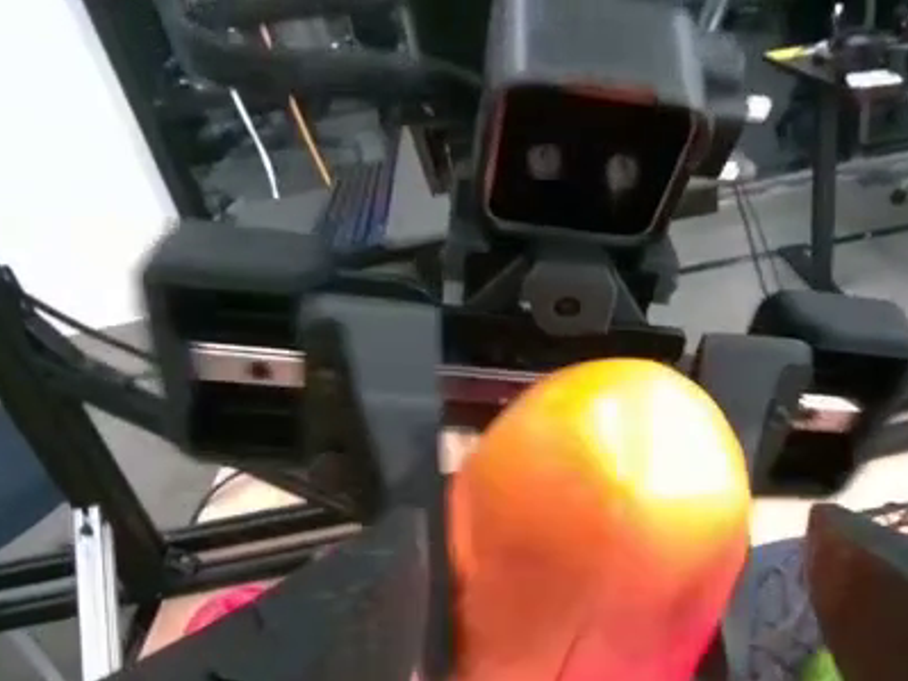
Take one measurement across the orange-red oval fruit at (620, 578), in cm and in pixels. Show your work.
Real span ≈ 4.6 cm
Opposite edges: (448, 563), (732, 589)
Span in pixels = √((732 − 448)² + (589 − 563)²) = 285 px
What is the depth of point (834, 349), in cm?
16.9
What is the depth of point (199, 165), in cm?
332.7
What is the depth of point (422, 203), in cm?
97.7
